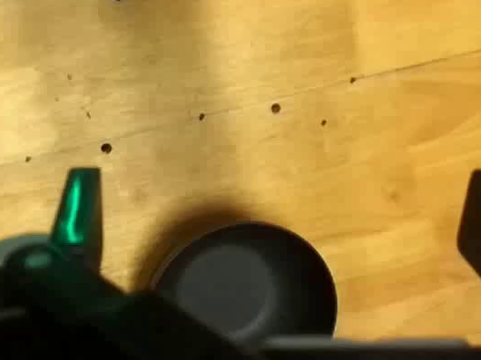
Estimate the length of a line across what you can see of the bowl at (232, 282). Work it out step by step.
Real size ≈ 15.7 cm
Edge pixels: (185, 245), (335, 324)
Size in the image = √((335 - 185)² + (324 - 245)²) = 170 px
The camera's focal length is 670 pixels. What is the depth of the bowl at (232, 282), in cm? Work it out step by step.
Distance = focal length × real size / size in the image = 670 × 15.7 / 170 = 61.9 cm
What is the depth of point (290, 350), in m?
0.09
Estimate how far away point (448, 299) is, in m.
0.68
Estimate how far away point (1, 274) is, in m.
0.11
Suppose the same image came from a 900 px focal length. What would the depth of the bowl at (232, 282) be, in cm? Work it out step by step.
Distance = focal length × real size / size in the image = 900 × 15.7 / 170 = 83.1 cm
